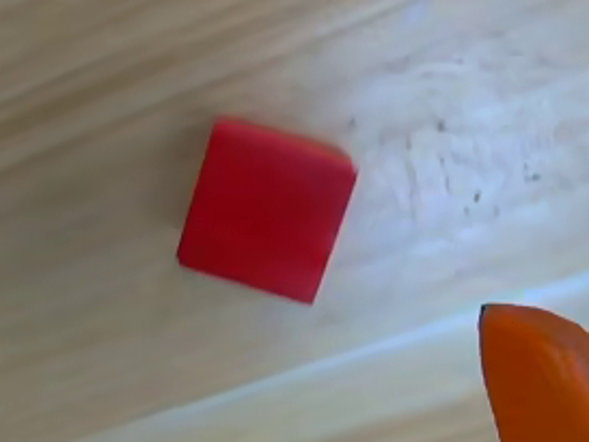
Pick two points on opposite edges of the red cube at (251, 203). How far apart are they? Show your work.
True size: about 4.0 cm
Endpoints: (196, 187), (340, 230)
Size in pixels = sqrt((340 - 196)^2 + (230 - 187)^2) = 150 px
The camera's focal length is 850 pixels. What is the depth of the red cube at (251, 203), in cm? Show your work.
Depth = focal length * true size / size in pixels = 850 * 4.0 / 150 = 22.7 cm
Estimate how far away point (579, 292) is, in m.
0.266
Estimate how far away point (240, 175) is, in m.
0.224
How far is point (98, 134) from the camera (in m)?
0.265
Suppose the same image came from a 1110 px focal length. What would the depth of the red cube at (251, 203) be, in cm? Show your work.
Depth = focal length * true size / size in pixels = 1110 * 4.0 / 150 = 29.6 cm
